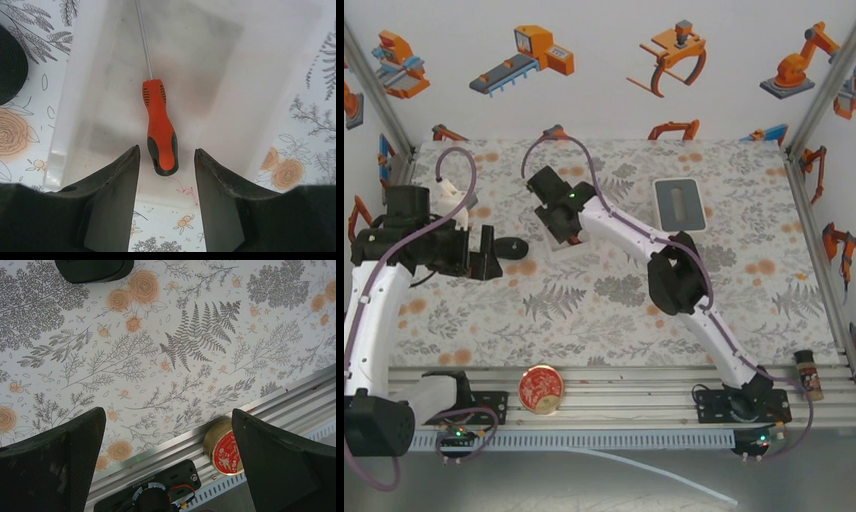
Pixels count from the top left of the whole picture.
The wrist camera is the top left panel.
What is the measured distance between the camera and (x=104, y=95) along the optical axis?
0.567ft

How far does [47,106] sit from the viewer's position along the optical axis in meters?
0.17

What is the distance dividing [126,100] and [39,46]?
0.08 metres

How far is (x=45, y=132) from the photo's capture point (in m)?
0.17

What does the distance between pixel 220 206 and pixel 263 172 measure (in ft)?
0.60

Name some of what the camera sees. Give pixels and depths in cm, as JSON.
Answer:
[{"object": "bin", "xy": [68, 131], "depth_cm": 17.8}, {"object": "screwdriver", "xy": [160, 131], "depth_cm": 16.2}]

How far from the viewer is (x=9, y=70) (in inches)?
5.42

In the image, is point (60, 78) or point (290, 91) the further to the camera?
point (290, 91)

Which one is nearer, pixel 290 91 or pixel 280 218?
pixel 280 218

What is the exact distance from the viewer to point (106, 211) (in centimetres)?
7.3

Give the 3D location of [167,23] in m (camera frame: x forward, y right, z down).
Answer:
(0.163, -0.001, -0.080)

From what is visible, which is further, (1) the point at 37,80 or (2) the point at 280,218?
(1) the point at 37,80

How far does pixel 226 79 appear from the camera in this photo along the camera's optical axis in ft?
0.61

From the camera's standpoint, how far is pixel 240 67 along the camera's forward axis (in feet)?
0.61

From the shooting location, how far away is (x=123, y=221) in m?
0.10

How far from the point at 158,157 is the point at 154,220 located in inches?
3.98

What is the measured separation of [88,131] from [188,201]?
0.13 metres

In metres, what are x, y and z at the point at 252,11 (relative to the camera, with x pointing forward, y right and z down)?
(0.172, 0.070, -0.095)
